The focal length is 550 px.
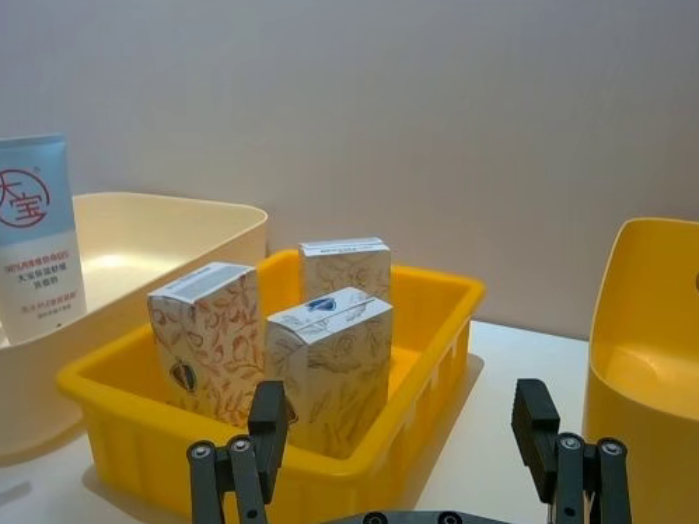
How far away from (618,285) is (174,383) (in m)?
0.34

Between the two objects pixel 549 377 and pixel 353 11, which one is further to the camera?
pixel 353 11

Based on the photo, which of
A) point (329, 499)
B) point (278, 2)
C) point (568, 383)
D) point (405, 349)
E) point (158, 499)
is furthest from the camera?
point (278, 2)

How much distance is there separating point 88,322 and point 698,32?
45.4 cm

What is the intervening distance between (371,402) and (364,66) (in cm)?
31.0

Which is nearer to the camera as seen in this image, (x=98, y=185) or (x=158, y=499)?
(x=158, y=499)

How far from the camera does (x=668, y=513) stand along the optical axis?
0.20m

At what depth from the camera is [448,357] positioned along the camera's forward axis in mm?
363

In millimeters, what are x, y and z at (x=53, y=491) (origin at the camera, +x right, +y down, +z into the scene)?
(-167, 130, 309)

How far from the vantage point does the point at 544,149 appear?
1.480 feet

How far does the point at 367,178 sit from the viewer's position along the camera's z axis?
52.6 cm

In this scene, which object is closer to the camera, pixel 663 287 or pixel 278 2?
pixel 663 287

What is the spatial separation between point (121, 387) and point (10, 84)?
0.55 metres

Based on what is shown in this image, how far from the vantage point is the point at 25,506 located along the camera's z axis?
298 mm

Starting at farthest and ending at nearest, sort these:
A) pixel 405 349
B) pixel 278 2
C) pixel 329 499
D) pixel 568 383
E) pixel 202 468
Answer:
1. pixel 278 2
2. pixel 405 349
3. pixel 568 383
4. pixel 329 499
5. pixel 202 468

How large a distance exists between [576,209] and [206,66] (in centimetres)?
37.9

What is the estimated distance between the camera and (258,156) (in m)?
0.57

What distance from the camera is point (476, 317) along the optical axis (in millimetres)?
523

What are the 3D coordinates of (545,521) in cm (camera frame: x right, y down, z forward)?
(10.8, 14.3, 29.1)

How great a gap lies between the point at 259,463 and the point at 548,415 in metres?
0.08

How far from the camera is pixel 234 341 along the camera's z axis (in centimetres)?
33.6

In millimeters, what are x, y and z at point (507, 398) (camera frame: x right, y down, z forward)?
(117, 101, 400)

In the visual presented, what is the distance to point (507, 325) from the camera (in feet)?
1.68
